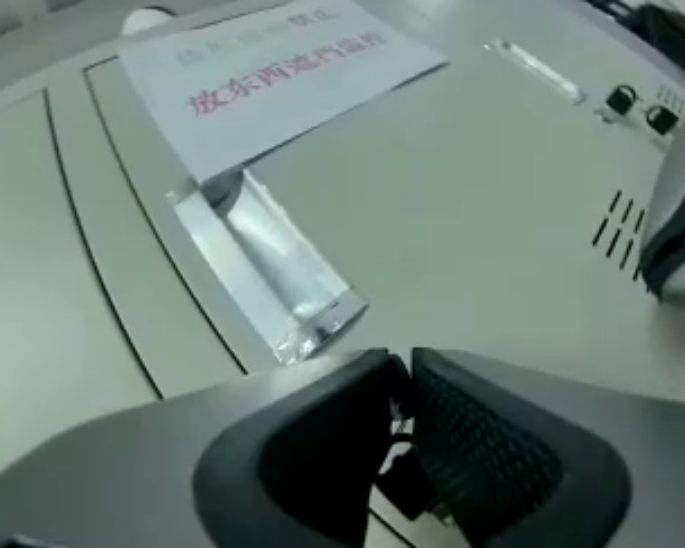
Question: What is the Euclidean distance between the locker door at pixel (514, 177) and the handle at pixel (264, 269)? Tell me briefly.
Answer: Around 15.8 centimeters, point to point.

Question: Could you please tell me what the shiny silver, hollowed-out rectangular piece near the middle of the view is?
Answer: It is a recessed door handle.

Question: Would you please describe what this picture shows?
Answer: A dark two-fingered gripper is in front of pale metal cabinet doors with a paper sign in Chinese, a shiny recessed handle, vent slots and black-headed keys.

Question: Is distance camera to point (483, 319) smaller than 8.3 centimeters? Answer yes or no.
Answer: No.

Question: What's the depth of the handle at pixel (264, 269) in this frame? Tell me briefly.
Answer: Roughly 15.6 centimeters from the viewpoint.

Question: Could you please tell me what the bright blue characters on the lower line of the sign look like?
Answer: They're red, not blue.

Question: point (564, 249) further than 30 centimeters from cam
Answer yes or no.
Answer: No.

